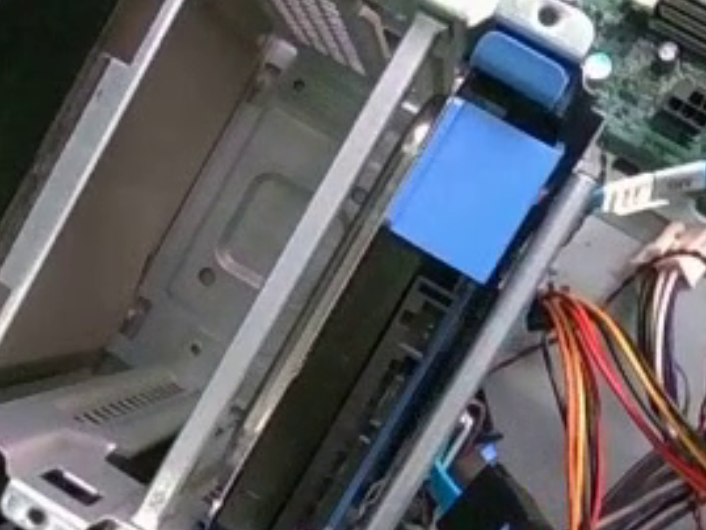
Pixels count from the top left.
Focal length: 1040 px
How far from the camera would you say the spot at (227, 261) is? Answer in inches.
13.7 in
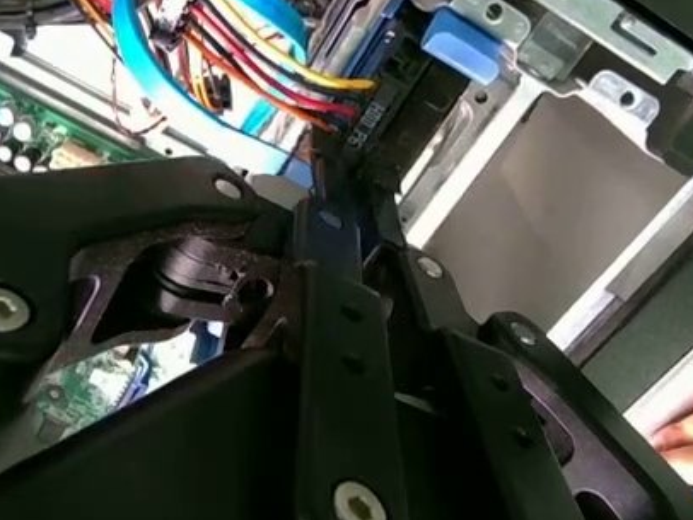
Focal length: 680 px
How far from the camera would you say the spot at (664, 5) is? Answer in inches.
5.0 in
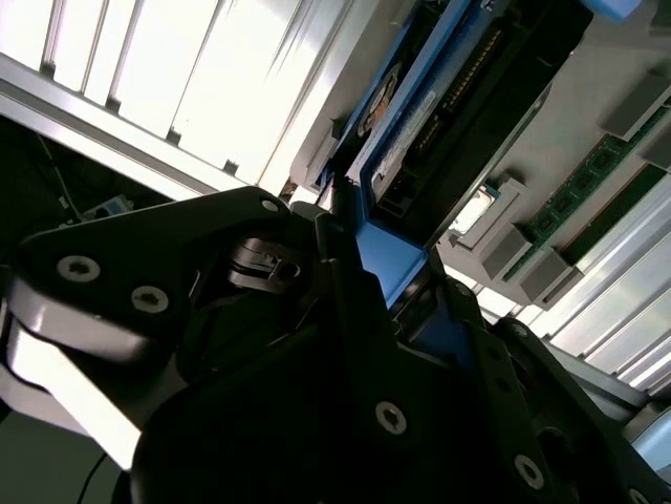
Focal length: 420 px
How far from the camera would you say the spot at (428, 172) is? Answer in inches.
4.5 in
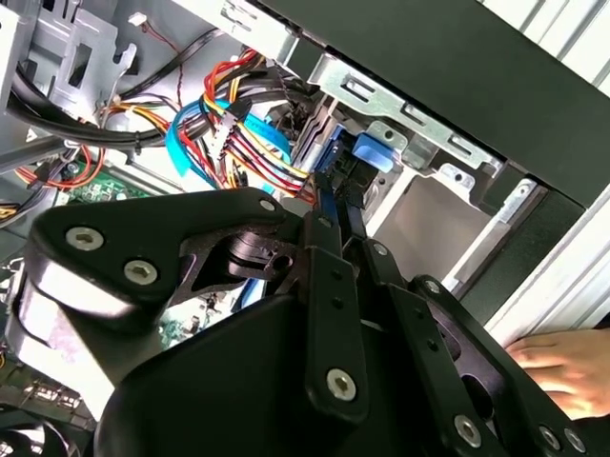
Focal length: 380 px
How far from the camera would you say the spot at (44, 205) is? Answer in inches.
12.2 in
